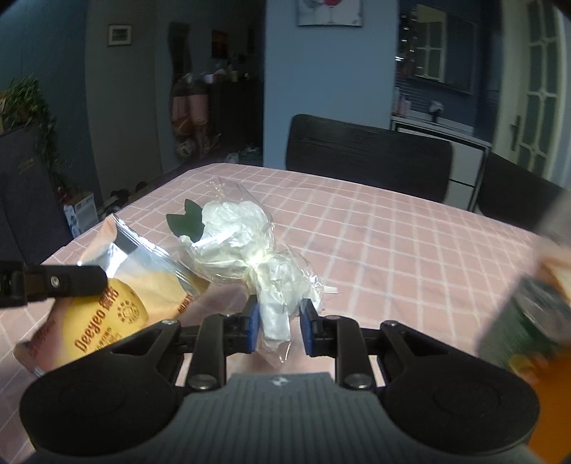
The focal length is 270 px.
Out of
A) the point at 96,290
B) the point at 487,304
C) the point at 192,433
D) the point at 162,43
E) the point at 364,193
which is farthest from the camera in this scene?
the point at 162,43

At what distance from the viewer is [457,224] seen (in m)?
0.409

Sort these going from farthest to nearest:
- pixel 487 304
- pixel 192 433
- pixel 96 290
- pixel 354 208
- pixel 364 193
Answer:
pixel 364 193
pixel 354 208
pixel 487 304
pixel 96 290
pixel 192 433

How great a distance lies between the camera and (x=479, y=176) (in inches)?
57.87

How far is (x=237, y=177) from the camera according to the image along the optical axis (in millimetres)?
550

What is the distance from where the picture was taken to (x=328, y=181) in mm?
541

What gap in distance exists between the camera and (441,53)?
1460mm

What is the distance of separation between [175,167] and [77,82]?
1.453m

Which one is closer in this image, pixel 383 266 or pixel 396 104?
pixel 383 266

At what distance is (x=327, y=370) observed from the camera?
0.636ft

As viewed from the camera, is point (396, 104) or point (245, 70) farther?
point (245, 70)

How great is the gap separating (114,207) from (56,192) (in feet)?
1.576

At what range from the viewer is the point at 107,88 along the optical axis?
1551mm

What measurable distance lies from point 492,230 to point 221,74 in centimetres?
302.2

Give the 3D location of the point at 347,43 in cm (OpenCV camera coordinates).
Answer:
(42.0, -127.5, 132.0)

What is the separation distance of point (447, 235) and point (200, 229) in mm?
387

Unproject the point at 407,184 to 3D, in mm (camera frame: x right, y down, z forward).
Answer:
(280, -130, 540)

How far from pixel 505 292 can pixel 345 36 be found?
1.732 metres

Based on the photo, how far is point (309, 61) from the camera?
4.841 ft

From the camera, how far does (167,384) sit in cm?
5.7

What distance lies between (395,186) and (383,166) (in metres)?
0.054

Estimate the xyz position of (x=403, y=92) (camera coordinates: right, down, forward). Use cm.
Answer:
(99.8, -123.5, 177.3)

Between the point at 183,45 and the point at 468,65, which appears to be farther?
the point at 183,45
